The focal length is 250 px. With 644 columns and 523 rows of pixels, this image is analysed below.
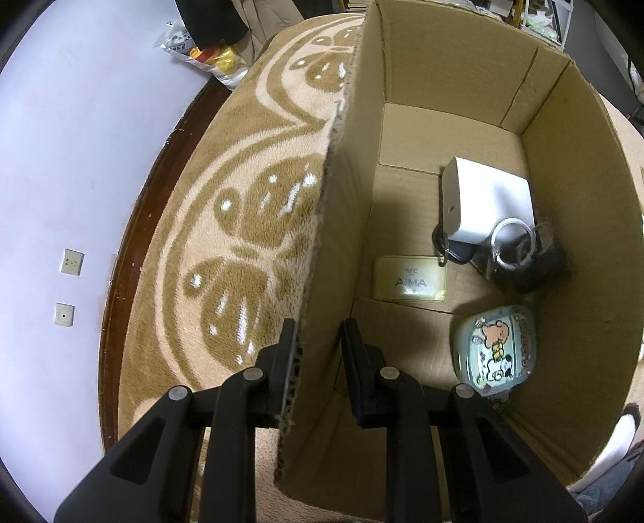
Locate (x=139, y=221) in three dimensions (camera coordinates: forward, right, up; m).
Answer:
(0.810, -0.729, 0.168)

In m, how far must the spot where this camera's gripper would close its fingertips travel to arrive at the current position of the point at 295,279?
0.064

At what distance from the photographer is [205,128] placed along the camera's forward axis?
950 millimetres

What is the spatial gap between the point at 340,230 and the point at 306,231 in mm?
111

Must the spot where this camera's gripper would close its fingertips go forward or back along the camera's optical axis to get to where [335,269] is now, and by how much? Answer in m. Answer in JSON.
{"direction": "back", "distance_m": 0.043}

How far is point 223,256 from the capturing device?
0.696 ft

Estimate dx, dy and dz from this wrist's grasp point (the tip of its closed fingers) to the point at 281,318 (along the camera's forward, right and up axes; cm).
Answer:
(5.4, -2.7, -0.8)

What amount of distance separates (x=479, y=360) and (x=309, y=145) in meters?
0.219

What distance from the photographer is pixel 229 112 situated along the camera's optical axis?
26.2cm

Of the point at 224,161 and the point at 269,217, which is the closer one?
the point at 269,217

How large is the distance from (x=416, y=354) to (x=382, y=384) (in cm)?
9.1

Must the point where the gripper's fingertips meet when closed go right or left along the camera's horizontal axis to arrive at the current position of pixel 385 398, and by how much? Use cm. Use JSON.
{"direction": "right", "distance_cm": 2.1}

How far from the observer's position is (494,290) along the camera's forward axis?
0.462 ft

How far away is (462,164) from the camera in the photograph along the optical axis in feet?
0.420

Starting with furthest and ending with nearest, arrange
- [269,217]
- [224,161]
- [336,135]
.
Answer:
[224,161]
[269,217]
[336,135]

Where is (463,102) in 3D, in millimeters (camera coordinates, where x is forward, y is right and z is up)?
(149, 121, 133)

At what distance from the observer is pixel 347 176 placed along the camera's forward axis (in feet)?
0.270

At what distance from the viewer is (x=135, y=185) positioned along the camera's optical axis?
0.765 m

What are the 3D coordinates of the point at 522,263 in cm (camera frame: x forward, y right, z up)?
(10.5, 11.5, 0.0)

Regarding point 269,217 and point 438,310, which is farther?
point 269,217

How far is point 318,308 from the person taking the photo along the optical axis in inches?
2.95

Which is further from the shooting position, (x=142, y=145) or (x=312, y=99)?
(x=142, y=145)

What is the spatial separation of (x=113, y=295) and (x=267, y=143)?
0.987 meters

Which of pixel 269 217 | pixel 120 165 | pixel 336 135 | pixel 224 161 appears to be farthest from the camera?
pixel 120 165

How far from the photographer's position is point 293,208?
203mm

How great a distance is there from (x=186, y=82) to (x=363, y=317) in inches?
46.05

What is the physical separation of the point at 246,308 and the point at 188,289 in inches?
2.72
